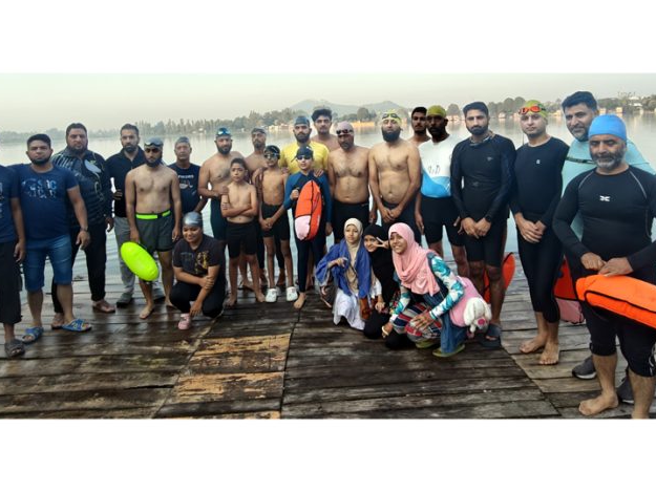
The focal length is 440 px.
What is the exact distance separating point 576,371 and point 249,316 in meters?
3.05

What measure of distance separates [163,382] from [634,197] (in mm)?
3464

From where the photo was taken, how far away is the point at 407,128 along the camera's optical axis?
4796 millimetres

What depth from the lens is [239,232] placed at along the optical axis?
16.3 feet

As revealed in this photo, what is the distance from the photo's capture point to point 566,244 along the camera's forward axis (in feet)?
9.69

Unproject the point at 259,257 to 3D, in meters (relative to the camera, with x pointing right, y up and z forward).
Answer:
(-0.88, -0.15, 5.66)

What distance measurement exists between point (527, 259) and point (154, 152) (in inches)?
150

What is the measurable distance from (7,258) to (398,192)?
374 centimetres

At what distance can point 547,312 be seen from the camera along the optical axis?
360 centimetres

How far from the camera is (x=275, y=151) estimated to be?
491 cm

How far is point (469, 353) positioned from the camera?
12.3 ft

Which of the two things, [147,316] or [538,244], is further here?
[147,316]

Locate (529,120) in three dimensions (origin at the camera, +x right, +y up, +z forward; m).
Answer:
(1.55, 0.97, 3.44)

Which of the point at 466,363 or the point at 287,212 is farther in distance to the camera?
the point at 287,212

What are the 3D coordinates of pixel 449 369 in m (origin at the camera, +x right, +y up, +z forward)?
(0.94, -0.96, 3.44)

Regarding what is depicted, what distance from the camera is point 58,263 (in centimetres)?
437

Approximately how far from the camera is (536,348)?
3.74 meters

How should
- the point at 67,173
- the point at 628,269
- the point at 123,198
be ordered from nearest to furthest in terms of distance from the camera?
1. the point at 628,269
2. the point at 67,173
3. the point at 123,198

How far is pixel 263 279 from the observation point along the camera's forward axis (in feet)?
18.9

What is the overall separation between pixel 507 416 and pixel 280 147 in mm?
3804

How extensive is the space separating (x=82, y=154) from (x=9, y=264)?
1.47m

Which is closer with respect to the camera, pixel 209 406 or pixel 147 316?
pixel 209 406

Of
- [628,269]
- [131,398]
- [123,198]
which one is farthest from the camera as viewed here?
[123,198]
